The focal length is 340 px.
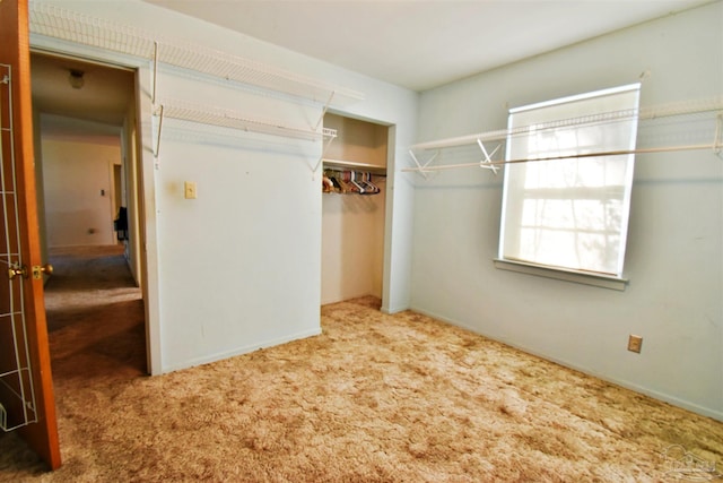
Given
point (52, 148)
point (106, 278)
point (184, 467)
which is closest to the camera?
point (184, 467)

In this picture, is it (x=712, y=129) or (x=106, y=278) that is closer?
(x=712, y=129)

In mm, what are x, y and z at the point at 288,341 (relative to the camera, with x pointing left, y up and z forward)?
(618, -843, 2898)

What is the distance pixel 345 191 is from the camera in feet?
11.9

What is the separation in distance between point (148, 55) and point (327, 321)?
250 cm

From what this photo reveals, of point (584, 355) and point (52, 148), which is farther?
point (52, 148)

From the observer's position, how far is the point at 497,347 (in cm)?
288

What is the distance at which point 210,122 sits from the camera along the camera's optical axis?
7.70 ft

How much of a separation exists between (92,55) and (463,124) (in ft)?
9.16

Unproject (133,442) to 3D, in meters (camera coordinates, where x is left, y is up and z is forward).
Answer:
(1.10, -0.97, 1.65)

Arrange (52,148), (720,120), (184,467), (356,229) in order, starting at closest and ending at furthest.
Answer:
1. (184,467)
2. (720,120)
3. (356,229)
4. (52,148)

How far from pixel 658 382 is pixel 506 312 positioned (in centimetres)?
104

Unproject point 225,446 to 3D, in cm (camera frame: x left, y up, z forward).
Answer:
(66, -98, 165)

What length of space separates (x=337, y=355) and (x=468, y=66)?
8.60ft

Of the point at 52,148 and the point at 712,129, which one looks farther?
the point at 52,148

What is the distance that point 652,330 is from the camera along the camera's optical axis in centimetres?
218

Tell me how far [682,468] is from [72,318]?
4.61 m

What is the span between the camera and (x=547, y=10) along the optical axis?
2045 mm

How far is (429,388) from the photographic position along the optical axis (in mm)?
2213

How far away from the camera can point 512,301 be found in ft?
9.53

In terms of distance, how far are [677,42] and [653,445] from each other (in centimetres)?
227

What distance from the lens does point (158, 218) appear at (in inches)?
87.7

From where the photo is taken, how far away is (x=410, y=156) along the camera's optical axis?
3.64 m
